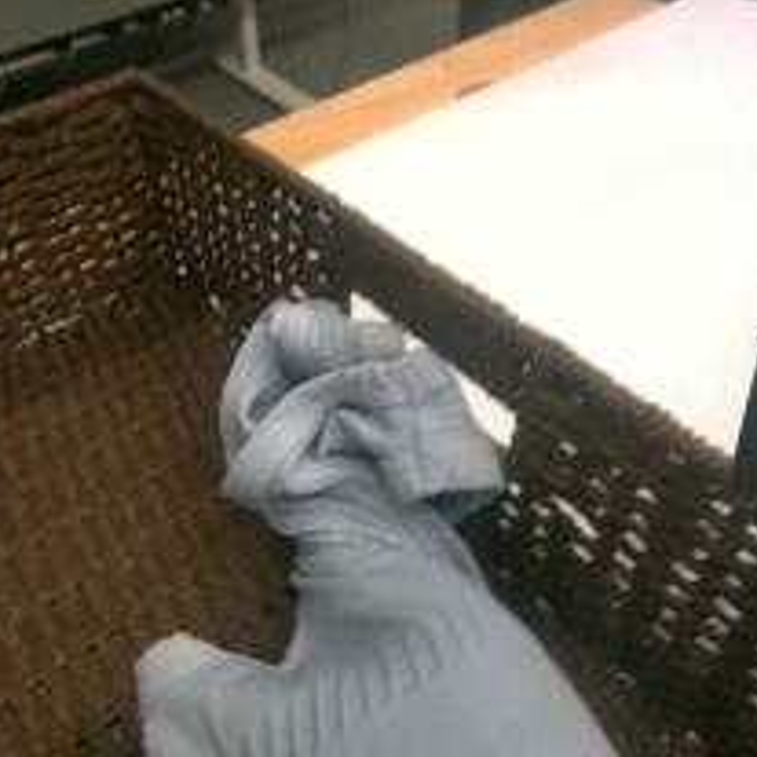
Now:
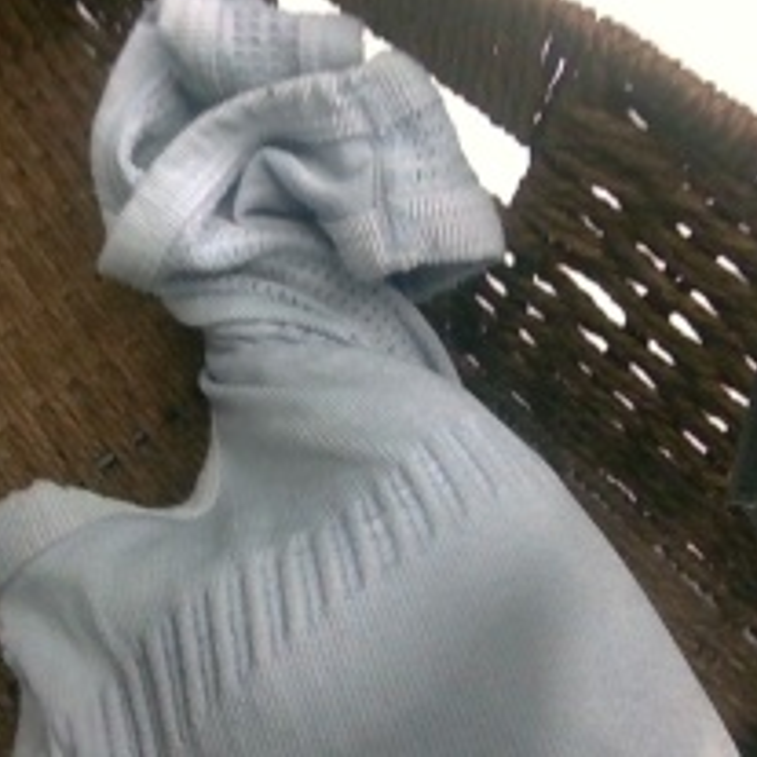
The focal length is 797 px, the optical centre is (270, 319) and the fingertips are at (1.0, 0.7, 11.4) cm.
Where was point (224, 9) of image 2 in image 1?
[314, 318]
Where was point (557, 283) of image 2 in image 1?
[550, 509]
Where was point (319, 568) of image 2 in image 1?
[363, 690]
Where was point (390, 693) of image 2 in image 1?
out of view
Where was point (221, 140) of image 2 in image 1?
[308, 404]
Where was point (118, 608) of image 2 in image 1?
[230, 719]
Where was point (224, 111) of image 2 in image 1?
[312, 385]
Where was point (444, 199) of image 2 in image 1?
[457, 446]
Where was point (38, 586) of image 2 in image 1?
[174, 704]
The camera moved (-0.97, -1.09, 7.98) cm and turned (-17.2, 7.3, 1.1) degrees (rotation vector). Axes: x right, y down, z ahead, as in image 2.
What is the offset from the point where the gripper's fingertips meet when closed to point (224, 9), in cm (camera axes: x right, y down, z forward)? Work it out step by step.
Match in image 1: (314, 318)
Lens distortion: small
Without the rotation = (314, 318) rotated by (17.2, -7.3, -1.1) degrees = (209, 71)
Disparity in y = 71 - 9 = 62 px
Pixels from centre = 71 - 319 = -248 px
Depth = (focal length · move down - pixels from centre · move ahead) / disparity = (797 · (-1.09) - (-248) · 7.98) / 62 = (-868.73 - (-1979.04)) / 62 = 1110.31 / 62 = 17.9 cm
Right of the camera = (x - centre x) · depth / focal length = (224 - 270) · 17.9 / 797 = -1.0 cm
Down from the camera = (y - centre y) · depth / focal length = (9 - 319) · 17.9 / 797 = -7.0 cm
Offset = (right, down, depth) - fingertips = (-1.0, -7.0, 17.9) - (1.0, 0.7, 11.4) = (-2.0, -7.7, 6.5) cm
Between the fingers? no
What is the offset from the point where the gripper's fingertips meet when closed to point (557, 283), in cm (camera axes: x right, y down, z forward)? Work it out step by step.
Match in image 1: (550, 509)
Lens distortion: small
Without the rotation = (550, 509) rotated by (17.2, -7.3, -1.1) degrees = (436, 259)
Disparity in x = 436 - 557 = -121 px
Pixels from centre = 436 - 270 = 166 px
Depth = (focal length · move right - pixels from centre · move ahead) / disparity = (797 · (-0.97) - 166 · 7.98) / (-121) = (-773.09 - 1324.68) / (-121) = -2097.77 / (-121) = 17.3 cm
Right of the camera = (x - centre x) · depth / focal length = (557 - 270) · 17.3 / 797 = 6.2 cm
Down from the camera = (y - centre y) · depth / focal length = (283 - 319) · 17.3 / 797 = -0.8 cm
Offset = (right, down, depth) - fingertips = (6.2, -0.8, 17.3) - (1.0, 0.7, 11.4) = (5.2, -1.5, 5.9) cm
Between the fingers? no
